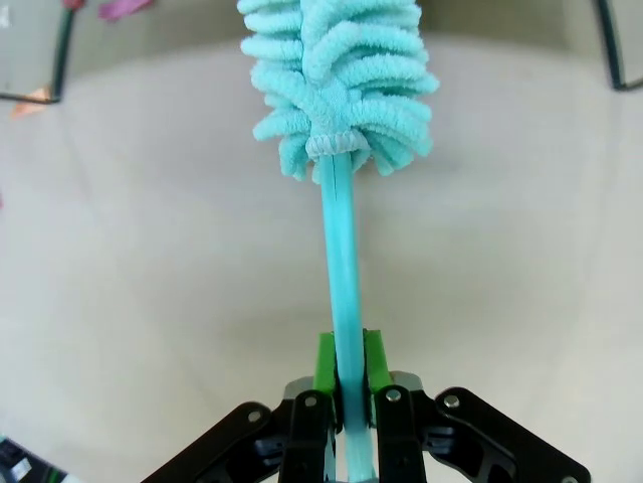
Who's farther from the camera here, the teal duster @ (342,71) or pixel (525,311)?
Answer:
pixel (525,311)
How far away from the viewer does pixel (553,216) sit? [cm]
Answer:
approx. 18.6 cm
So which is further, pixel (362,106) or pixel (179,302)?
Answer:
pixel (179,302)
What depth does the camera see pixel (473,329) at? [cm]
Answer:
approx. 20.4 cm
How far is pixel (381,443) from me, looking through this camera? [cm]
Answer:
approx. 8.3 cm
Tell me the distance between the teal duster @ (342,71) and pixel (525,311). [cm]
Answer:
approx. 17.6 cm
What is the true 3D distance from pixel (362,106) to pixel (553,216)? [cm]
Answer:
approx. 14.8 cm
